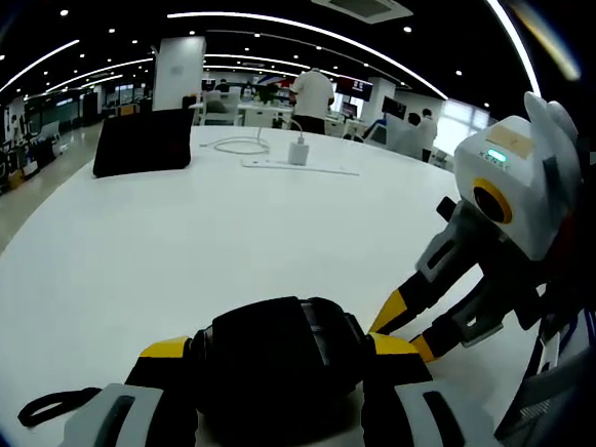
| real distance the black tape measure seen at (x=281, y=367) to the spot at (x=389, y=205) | 423 mm |
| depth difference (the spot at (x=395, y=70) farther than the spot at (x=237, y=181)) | 4132 mm |
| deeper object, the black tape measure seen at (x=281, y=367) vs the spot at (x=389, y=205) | the spot at (x=389, y=205) |
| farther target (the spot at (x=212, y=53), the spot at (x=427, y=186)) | the spot at (x=212, y=53) |
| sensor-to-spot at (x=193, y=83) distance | 4286 mm |
